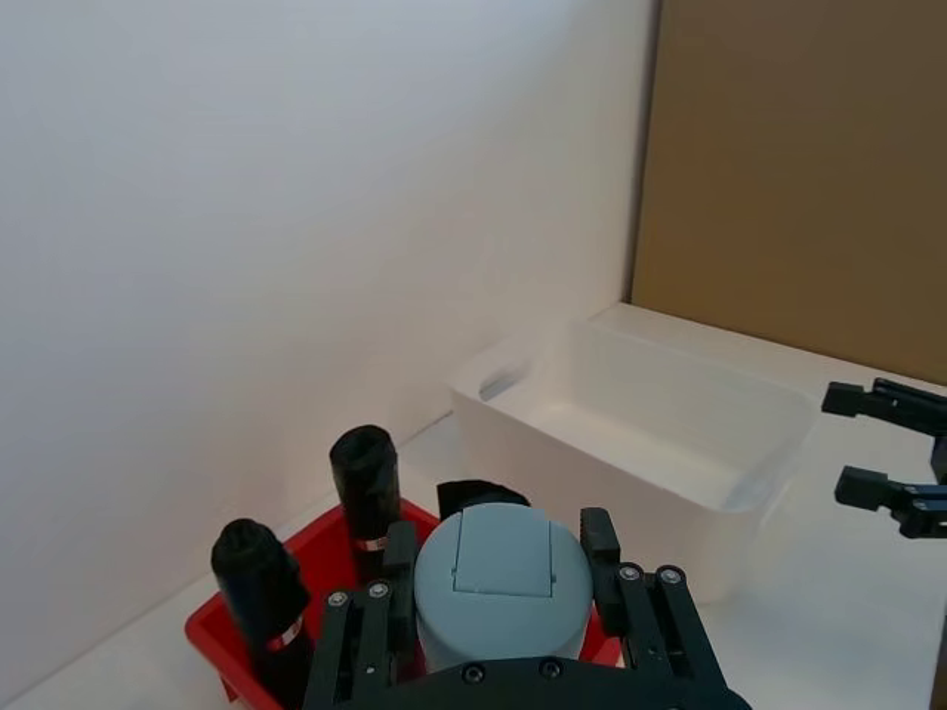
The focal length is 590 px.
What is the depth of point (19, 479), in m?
0.370
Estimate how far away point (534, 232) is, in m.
0.749
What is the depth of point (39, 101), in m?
0.328
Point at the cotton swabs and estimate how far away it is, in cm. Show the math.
Pixel: (499, 585)
Opposite edges: (414, 591), (589, 575)
Size in pixels = √((589 − 414)² + (591 − 575)²) = 176 px
True size ≈ 4.8 cm
Distance from the camera = focal length × true size ÷ size in pixels = 590 × 4.8 ÷ 176 = 16.1 cm
